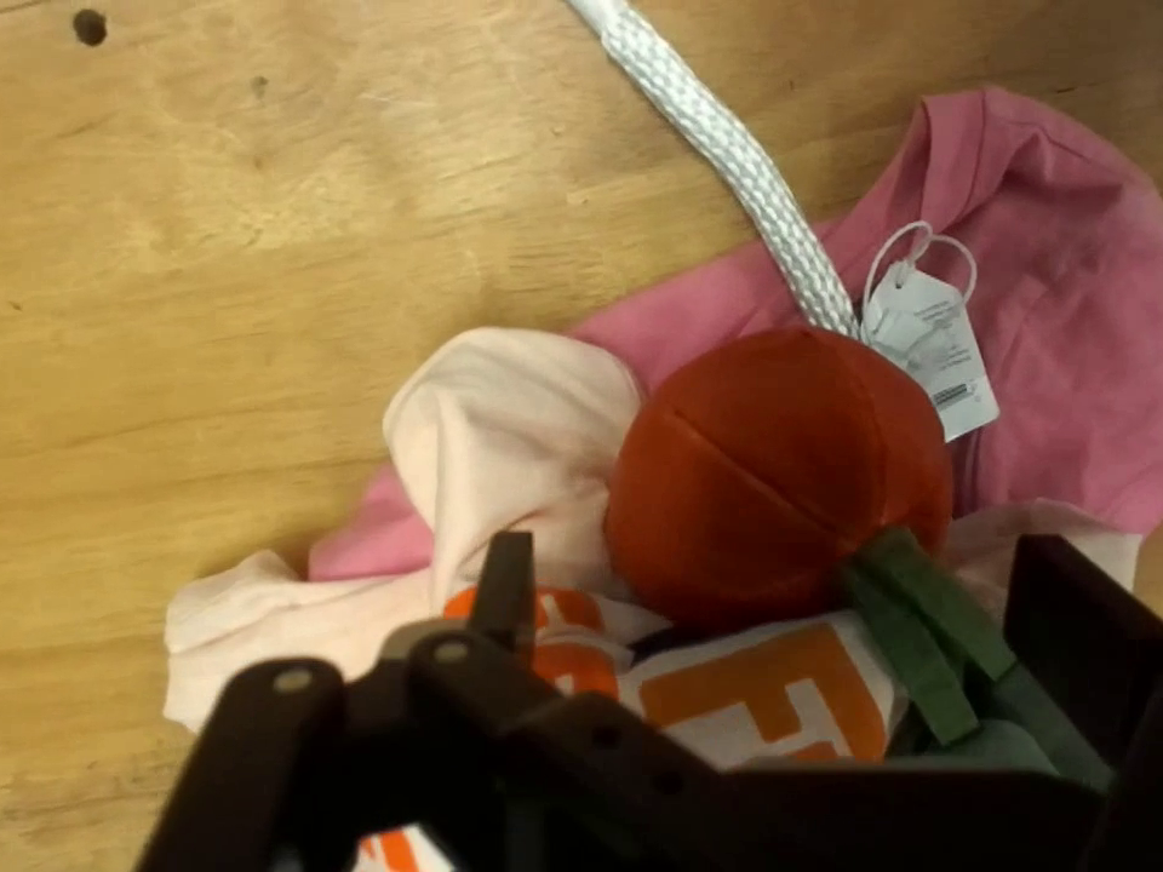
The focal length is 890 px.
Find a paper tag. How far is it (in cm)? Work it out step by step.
Pixel: (918, 319)
Edge pixels: (896, 262), (957, 438)
Size in the image = √((957 − 896)² + (438 − 262)²) = 186 px
Physical size ≈ 5.2 cm
Distance from the camera = focal length × physical size / size in the image = 890 × 5.2 / 186 = 24.9 cm
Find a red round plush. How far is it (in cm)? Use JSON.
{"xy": [783, 455], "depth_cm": 18.4}
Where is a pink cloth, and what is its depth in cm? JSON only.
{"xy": [1117, 437], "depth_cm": 25.1}
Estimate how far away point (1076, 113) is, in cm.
24.5
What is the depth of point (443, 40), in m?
0.248
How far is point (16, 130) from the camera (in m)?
0.258
